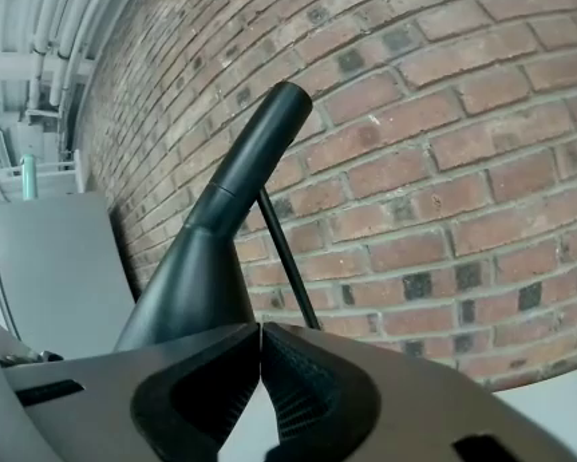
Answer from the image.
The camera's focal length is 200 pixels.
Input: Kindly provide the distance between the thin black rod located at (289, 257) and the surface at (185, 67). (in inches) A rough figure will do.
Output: 22 in
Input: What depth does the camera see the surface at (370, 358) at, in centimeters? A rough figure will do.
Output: 7 cm
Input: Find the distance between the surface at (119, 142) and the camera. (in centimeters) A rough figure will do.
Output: 63 cm
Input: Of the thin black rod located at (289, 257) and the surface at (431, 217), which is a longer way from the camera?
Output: the surface at (431, 217)
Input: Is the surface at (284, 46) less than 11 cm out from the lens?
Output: no
